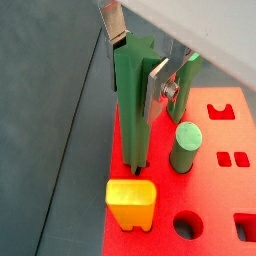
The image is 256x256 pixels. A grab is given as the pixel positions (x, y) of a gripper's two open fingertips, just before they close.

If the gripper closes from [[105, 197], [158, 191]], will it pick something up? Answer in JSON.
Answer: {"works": true}

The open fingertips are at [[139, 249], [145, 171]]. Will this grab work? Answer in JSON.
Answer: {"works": true}

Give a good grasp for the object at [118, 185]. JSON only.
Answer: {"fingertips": [[132, 179], [132, 233]]}

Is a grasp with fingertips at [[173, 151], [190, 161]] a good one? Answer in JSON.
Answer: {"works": false, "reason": "too_narrow"}

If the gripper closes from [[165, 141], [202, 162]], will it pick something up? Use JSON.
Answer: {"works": true}

